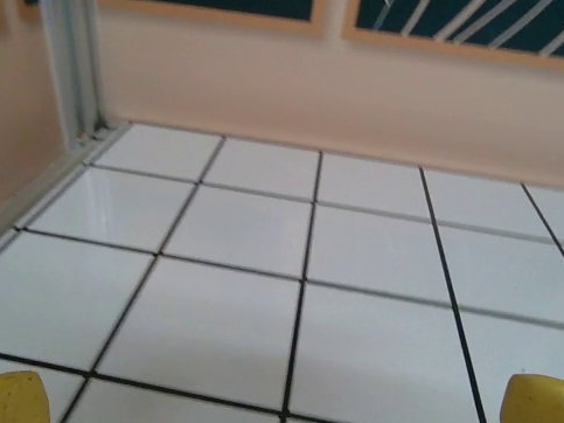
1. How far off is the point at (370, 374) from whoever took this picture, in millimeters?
247
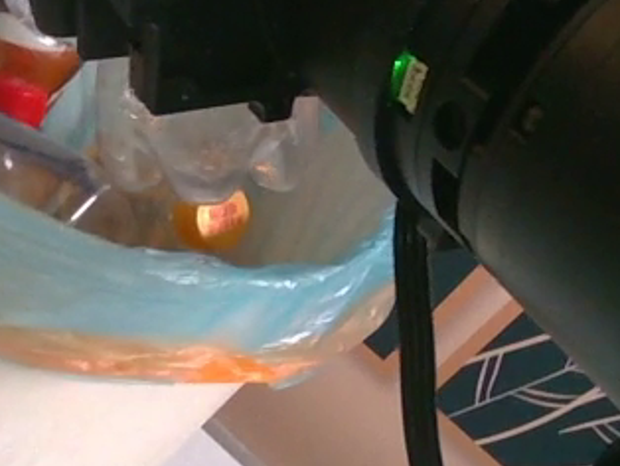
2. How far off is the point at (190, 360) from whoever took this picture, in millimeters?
244
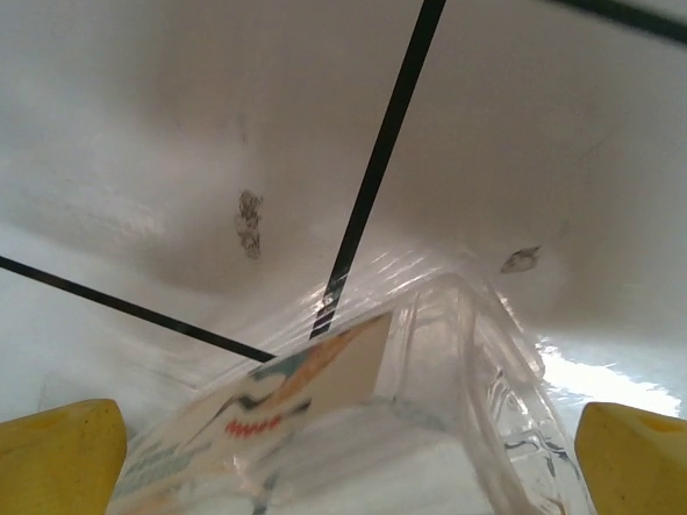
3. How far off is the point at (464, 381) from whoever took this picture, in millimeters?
118
